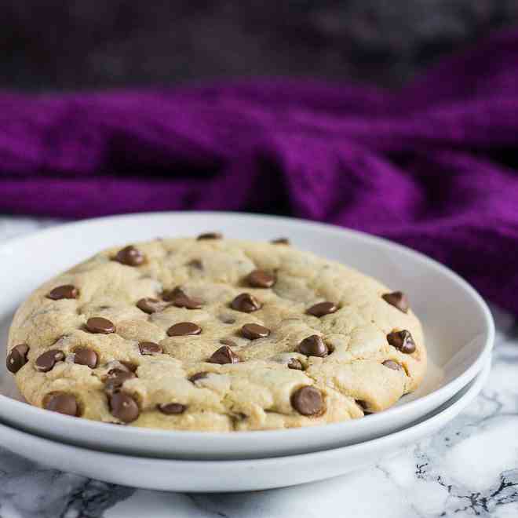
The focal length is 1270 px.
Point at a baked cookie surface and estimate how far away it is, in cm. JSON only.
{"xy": [214, 337], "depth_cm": 40.9}
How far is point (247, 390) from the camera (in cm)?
37.6
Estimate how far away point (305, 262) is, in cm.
46.8
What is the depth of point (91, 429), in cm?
35.4
